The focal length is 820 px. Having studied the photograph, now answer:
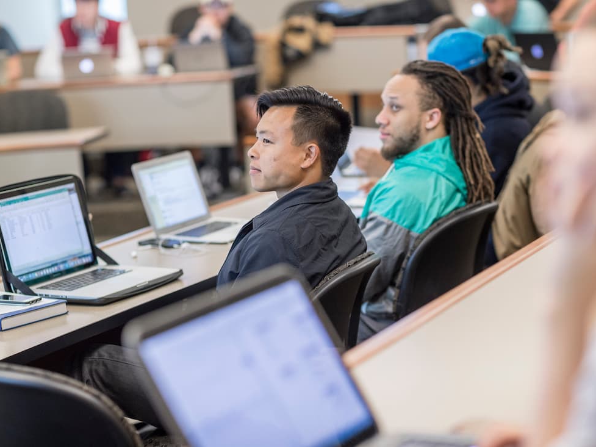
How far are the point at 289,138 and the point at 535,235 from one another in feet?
3.35

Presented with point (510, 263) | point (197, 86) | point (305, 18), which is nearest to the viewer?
point (510, 263)

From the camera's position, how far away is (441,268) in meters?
2.28

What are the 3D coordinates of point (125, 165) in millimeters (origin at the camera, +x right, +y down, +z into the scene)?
(-1336, -449, 6368)

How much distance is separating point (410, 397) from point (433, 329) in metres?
0.24

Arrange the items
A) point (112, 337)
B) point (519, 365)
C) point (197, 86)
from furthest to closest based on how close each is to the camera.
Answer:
1. point (197, 86)
2. point (112, 337)
3. point (519, 365)

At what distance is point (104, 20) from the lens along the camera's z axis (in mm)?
6579

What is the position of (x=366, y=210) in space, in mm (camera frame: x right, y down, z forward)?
(218, -43, 2592)

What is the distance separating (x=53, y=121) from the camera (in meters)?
5.18

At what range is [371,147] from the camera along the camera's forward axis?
3.38m

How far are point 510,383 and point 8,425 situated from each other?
836mm

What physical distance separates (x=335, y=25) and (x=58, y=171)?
3491 millimetres

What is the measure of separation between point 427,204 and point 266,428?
1667mm

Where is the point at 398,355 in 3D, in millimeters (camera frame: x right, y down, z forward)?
(150, 197, 1221)

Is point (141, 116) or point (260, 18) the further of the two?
point (260, 18)

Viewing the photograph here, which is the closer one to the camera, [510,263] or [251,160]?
[510,263]

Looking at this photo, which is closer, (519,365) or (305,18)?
(519,365)

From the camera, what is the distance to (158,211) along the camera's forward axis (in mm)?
2782

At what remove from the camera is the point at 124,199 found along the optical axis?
6082 millimetres

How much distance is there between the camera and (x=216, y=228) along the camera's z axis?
9.21 ft

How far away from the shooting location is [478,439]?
935 mm

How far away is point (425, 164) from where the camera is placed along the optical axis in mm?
2531

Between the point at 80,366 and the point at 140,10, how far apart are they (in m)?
8.68
